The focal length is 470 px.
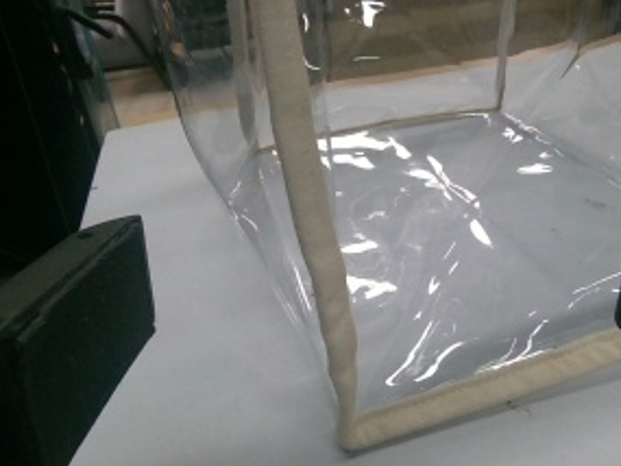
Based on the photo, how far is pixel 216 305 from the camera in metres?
0.21

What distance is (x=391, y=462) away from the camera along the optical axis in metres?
0.14

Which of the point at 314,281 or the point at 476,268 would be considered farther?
the point at 476,268

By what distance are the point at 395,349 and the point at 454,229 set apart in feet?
0.29

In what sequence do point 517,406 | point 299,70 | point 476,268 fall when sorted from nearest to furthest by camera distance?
1. point 299,70
2. point 517,406
3. point 476,268

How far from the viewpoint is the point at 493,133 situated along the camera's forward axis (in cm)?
34.2

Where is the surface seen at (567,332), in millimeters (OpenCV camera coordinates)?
(99, 38, 177)

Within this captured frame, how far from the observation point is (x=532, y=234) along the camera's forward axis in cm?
23.1

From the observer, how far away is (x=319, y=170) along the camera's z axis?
12.6 cm

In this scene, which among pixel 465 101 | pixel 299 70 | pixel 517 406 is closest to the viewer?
pixel 299 70

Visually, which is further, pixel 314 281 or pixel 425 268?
pixel 425 268

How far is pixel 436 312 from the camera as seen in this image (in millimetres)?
193

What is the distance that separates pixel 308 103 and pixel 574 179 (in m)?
0.22

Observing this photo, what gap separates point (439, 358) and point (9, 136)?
4.230ft

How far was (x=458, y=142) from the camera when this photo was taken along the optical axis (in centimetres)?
33.4

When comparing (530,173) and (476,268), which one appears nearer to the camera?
(476,268)

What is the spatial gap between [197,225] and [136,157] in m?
0.13

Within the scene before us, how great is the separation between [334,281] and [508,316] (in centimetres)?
9.4

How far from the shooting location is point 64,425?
0.215ft

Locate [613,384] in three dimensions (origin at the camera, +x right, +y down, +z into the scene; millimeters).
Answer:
(100, 50, 151)

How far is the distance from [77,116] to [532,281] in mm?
1428

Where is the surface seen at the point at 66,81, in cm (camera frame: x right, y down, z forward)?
(-66.6, -41.5, 131.4)

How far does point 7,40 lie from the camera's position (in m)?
1.08
